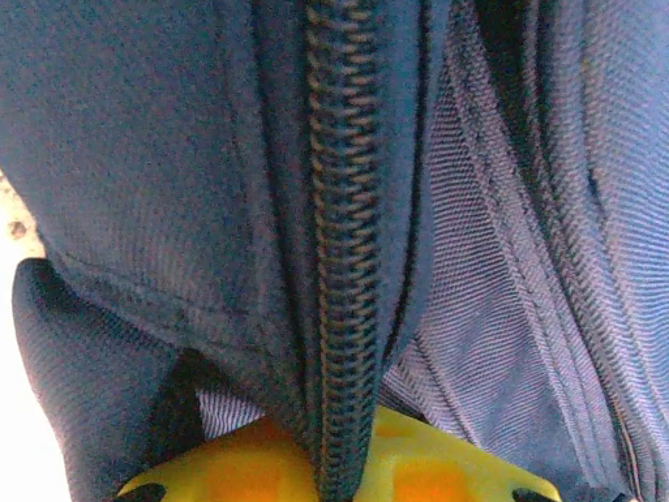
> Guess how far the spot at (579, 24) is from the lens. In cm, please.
6.2
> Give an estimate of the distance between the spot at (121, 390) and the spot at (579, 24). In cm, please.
7.4
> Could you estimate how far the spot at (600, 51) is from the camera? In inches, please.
2.5
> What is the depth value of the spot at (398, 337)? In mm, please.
69
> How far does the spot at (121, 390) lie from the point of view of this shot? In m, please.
0.067
